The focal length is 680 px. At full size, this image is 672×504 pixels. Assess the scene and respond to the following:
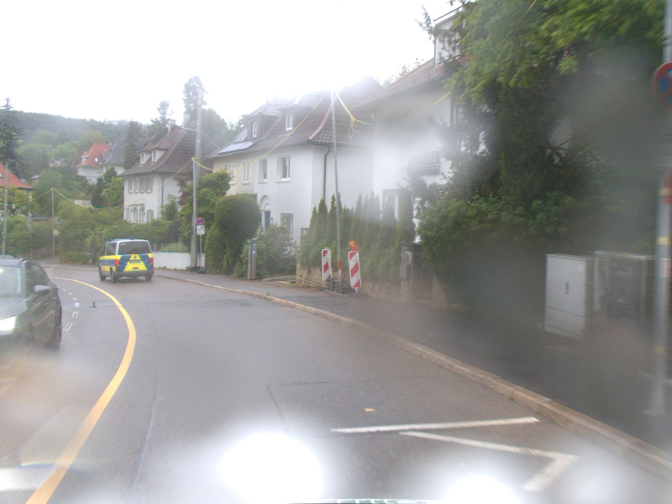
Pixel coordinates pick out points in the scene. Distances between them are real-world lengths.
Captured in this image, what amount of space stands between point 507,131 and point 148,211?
5352 centimetres

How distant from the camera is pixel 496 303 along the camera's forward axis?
14482 millimetres

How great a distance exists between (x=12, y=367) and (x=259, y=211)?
2492 centimetres

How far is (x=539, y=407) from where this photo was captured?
21.9 feet

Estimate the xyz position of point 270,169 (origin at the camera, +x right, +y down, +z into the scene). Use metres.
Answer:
(-3.60, -4.32, 37.04)

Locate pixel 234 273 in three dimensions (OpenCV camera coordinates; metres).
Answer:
(-5.03, 1.02, 33.80)

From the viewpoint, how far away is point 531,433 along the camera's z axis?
6175mm

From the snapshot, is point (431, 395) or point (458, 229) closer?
point (431, 395)

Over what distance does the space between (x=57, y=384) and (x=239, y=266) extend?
23.9m

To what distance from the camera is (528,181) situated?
14.9 m

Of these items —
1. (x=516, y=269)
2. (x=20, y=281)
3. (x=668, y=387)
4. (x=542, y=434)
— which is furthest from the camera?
(x=516, y=269)

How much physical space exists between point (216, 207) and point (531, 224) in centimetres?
2590

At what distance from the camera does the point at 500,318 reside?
14.4 metres

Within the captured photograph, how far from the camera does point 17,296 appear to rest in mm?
10139

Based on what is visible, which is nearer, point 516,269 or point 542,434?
point 542,434

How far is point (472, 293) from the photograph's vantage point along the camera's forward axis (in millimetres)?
14757

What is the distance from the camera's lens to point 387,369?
30.9 ft

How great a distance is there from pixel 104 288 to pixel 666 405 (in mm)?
30518

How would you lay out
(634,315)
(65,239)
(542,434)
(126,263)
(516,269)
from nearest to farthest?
1. (542,434)
2. (634,315)
3. (516,269)
4. (126,263)
5. (65,239)

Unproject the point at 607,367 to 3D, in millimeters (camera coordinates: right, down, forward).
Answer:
(3448, 1400, 8625)

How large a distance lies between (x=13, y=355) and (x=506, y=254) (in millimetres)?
9611

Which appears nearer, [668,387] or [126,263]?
[668,387]

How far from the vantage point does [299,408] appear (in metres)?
7.16
